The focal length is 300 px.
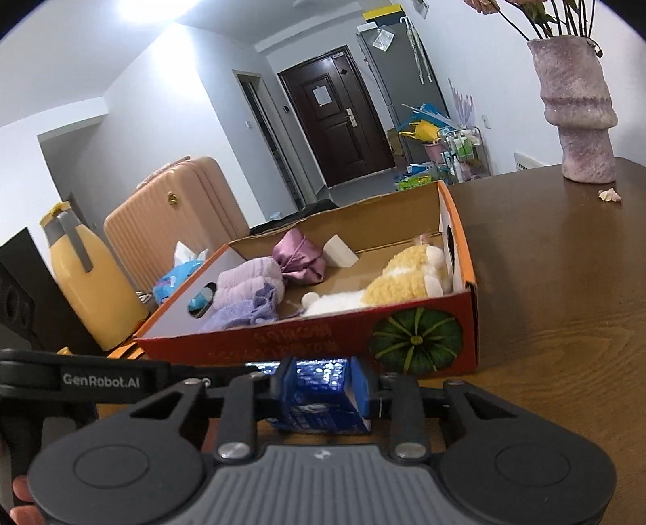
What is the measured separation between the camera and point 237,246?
447 millimetres

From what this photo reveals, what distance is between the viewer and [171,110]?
2.28 metres

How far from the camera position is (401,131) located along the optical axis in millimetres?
2460

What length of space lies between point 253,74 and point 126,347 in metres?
3.99

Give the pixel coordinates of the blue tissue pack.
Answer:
(319, 398)

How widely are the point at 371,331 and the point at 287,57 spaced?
4946mm

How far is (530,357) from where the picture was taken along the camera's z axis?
164 mm

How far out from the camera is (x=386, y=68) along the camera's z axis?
7.089ft

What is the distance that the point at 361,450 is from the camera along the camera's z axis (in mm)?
54

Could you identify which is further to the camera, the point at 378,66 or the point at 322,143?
the point at 322,143

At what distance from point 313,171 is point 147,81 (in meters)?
2.81

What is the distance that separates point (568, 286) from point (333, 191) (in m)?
4.47

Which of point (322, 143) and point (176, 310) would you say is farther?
point (322, 143)

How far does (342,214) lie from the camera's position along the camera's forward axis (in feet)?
1.21

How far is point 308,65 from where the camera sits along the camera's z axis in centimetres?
357.9

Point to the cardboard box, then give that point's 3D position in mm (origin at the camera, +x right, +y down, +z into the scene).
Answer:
(424,319), at (55, 15, 159)

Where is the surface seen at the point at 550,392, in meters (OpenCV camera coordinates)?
(0.138, 0.061, 0.137)

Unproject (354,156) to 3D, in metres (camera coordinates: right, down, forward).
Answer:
(0.469, -2.082, 4.297)

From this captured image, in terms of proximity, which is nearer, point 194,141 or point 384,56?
point 384,56
